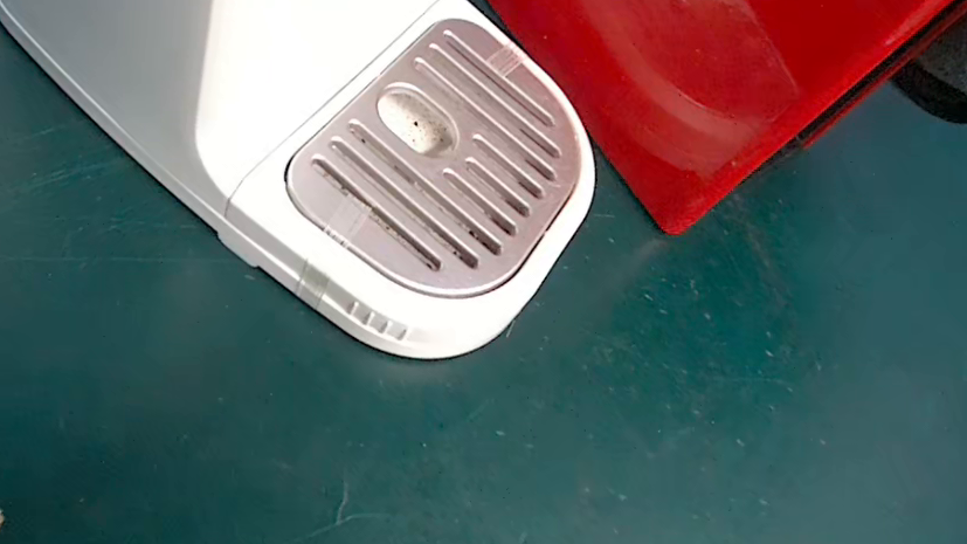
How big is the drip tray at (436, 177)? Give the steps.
Actual size ≈ 6.6 cm
Edge pixels: (367, 89), (528, 255)
Size in pixels = sqrt((528 - 367)^2 + (255 - 89)^2) = 231 px
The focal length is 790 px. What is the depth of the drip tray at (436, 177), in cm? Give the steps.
Depth = focal length * actual size / size in pixels = 790 * 6.6 / 231 = 22.6 cm
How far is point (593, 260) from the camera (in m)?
0.257
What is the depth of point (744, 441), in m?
0.243
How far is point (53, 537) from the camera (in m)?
0.175
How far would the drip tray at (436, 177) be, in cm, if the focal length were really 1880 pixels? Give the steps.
Depth = focal length * actual size / size in pixels = 1880 * 6.6 / 231 = 53.7 cm
